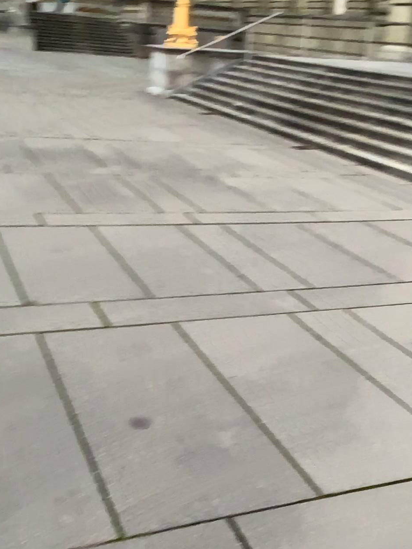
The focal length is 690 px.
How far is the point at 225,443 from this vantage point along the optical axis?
2.81 m

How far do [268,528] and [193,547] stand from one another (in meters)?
0.28

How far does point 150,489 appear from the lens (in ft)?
8.12

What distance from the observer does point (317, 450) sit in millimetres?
2812

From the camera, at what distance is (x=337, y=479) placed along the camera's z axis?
2619 millimetres

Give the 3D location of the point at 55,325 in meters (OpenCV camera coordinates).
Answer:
(-0.81, 0.28, 3.79)

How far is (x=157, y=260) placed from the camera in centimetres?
497

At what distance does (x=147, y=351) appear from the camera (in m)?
3.57

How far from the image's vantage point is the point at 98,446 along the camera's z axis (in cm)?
271

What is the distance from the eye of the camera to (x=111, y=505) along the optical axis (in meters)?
2.36

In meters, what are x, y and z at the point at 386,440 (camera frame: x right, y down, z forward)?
(0.78, 0.71, 2.92)

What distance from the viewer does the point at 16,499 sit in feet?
7.77

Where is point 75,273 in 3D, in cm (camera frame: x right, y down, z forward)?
(-85, 0, 459)

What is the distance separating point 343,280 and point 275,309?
2.79 ft
